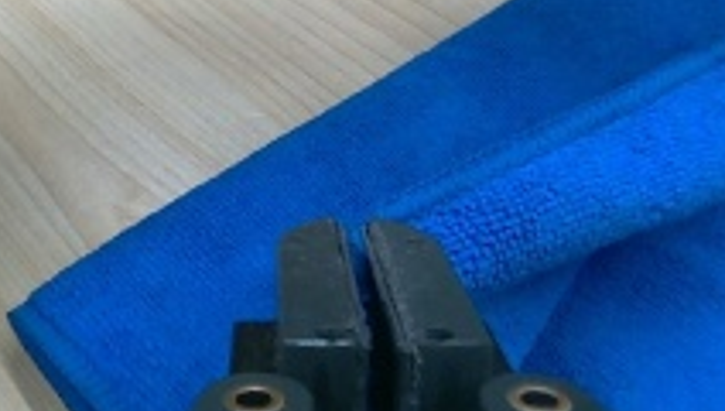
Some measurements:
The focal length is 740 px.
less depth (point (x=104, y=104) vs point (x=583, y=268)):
point (x=583, y=268)
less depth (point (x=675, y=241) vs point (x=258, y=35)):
point (x=675, y=241)
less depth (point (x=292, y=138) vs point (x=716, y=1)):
point (x=292, y=138)
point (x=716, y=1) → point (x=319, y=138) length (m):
0.146
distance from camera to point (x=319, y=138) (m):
0.221
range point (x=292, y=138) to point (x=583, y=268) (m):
0.089
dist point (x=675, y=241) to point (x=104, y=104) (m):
0.172
